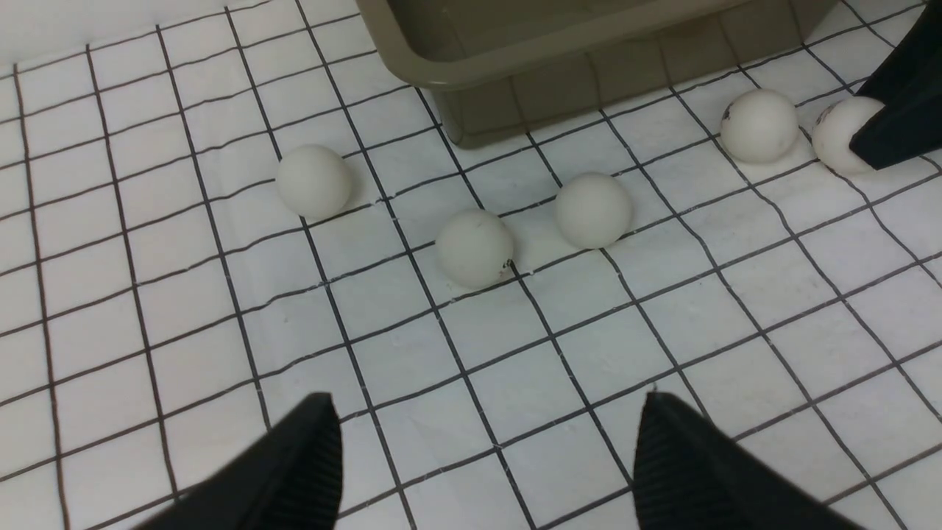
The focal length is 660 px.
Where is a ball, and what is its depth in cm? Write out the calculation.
Position in the image: (593, 199)
Edge pixels: (555, 210), (632, 210)
Apparent size = 632 − 555 = 77 px
Actual size ≈ 4.0 cm
Depth = focal length × actual size / apparent size = 660 × 4.0 / 77 = 34.3 cm
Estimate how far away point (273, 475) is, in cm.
8.6
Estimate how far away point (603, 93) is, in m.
0.392
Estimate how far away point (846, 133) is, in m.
0.358
